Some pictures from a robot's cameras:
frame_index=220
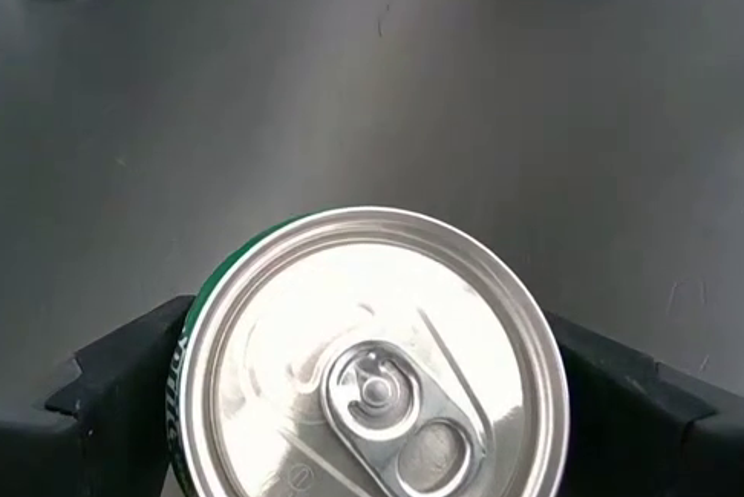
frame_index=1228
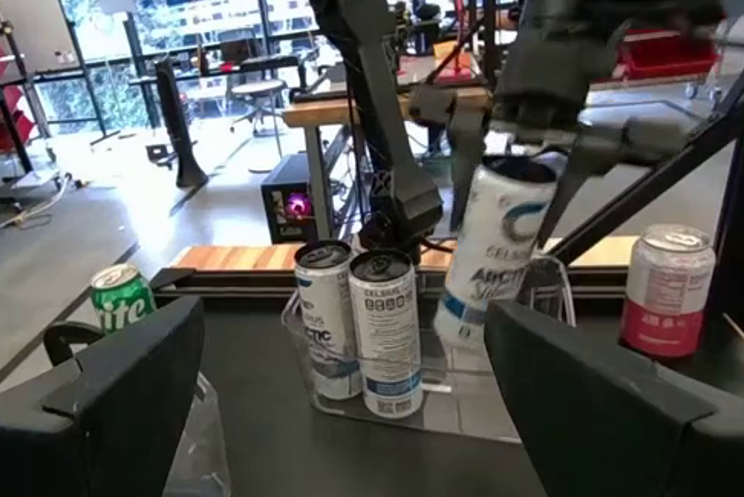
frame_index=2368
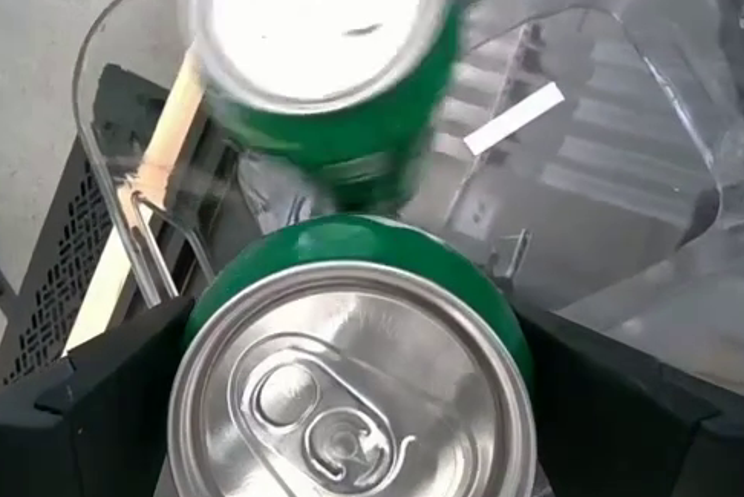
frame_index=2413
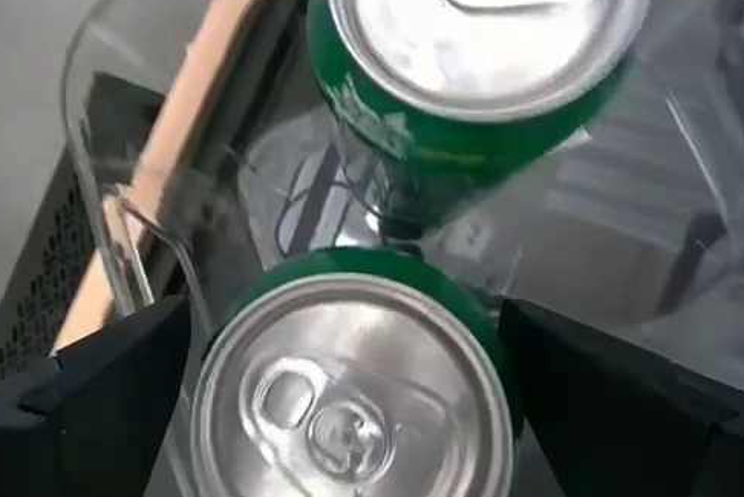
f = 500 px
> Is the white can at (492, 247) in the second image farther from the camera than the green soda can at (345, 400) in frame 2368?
yes
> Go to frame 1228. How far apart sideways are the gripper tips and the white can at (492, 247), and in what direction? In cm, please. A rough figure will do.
right: 13
